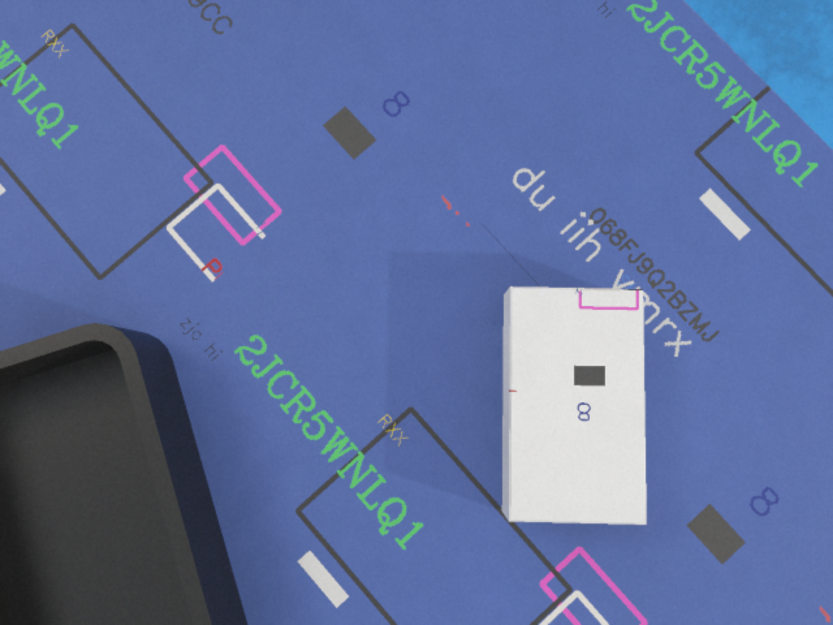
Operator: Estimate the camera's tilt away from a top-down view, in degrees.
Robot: 6
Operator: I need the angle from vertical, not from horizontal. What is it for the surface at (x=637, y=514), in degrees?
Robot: 90
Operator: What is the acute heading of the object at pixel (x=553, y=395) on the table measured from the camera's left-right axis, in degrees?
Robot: 89
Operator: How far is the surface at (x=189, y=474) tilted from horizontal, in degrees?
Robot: 90
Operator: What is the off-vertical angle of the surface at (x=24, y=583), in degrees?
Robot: 90
